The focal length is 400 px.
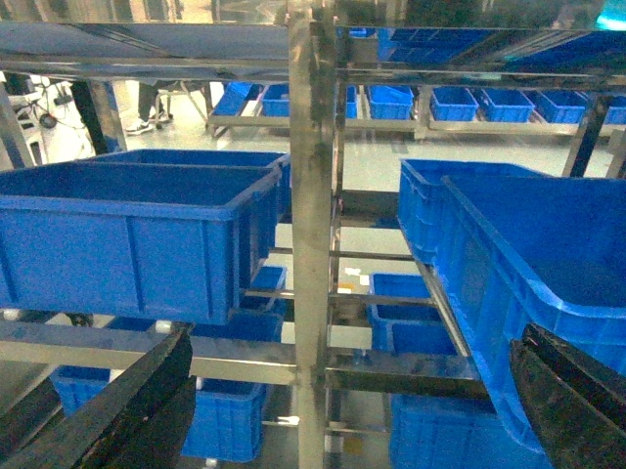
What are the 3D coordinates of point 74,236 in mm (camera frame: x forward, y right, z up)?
(512, -320, 11)

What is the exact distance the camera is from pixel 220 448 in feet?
2.613

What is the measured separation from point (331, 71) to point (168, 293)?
366 millimetres

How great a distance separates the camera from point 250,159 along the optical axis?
1.016 meters

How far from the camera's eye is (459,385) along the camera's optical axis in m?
0.478

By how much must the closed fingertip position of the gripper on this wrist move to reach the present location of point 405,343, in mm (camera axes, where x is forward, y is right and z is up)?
(920, 207, -232)

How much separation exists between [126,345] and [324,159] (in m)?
0.369

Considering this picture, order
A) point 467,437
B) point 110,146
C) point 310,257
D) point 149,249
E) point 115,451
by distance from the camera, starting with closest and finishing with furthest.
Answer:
point 115,451 < point 310,257 < point 149,249 < point 467,437 < point 110,146

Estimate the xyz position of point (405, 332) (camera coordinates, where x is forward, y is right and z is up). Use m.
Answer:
(1.008, 0.213, -0.224)

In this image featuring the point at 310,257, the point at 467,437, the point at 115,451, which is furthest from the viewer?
the point at 467,437

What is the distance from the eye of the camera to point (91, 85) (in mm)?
991

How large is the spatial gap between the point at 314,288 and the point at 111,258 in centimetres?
28.6

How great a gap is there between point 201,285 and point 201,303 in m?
0.027

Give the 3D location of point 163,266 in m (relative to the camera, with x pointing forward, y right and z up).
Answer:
(0.516, -0.205, -0.028)

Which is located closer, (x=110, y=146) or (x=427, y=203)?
(x=427, y=203)

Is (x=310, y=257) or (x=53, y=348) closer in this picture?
(x=310, y=257)

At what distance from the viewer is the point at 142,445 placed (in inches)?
3.00

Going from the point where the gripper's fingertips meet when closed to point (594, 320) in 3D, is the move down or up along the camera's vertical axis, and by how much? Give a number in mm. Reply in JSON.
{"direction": "down", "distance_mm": 36}

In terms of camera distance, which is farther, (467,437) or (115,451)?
(467,437)

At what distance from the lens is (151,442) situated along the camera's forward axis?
7.9 centimetres

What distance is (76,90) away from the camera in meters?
0.983

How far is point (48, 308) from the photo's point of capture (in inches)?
22.12

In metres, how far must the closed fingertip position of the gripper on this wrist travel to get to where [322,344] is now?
0.377

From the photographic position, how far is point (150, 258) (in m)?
0.513

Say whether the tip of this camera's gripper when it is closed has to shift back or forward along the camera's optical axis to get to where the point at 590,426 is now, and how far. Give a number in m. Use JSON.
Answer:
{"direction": "back", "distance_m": 0.023}

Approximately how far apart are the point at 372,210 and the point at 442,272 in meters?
0.517

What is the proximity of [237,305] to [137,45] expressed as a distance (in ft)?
1.162
